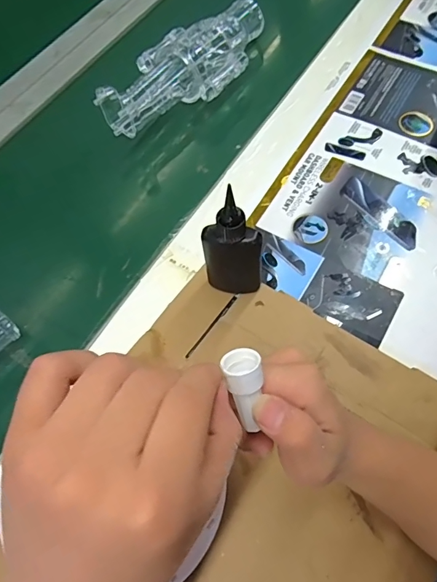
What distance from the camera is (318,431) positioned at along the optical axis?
21.8 centimetres

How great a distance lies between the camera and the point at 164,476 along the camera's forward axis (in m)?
0.139

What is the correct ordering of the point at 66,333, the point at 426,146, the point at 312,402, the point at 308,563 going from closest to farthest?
the point at 312,402, the point at 308,563, the point at 66,333, the point at 426,146

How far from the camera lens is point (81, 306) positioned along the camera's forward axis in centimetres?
47.1

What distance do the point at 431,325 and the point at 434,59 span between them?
0.428 m

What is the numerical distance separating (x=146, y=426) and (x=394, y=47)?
2.279ft

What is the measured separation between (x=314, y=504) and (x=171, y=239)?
1.045 ft

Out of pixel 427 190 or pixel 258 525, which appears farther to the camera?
pixel 427 190

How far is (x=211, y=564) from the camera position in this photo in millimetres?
326

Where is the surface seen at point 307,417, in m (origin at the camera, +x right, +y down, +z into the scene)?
(0.048, 0.069, 0.218)

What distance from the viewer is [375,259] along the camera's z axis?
0.456m

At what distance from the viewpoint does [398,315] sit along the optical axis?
1.394 feet

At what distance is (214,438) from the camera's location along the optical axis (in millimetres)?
188

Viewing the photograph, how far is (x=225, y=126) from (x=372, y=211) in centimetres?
28.3

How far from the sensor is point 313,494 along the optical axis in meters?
0.344

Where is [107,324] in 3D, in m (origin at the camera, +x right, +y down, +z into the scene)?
(-0.117, 0.036, 0.442)

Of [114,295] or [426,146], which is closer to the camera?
[114,295]

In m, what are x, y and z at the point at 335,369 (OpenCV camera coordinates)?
(0.115, 0.078, 0.396)

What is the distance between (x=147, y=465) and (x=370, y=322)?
33.5 centimetres

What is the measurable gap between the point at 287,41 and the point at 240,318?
1.054 m

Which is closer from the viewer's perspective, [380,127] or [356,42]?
[380,127]

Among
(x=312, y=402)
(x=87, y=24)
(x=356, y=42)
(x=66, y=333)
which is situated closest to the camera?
(x=312, y=402)

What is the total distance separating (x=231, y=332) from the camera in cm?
42.5
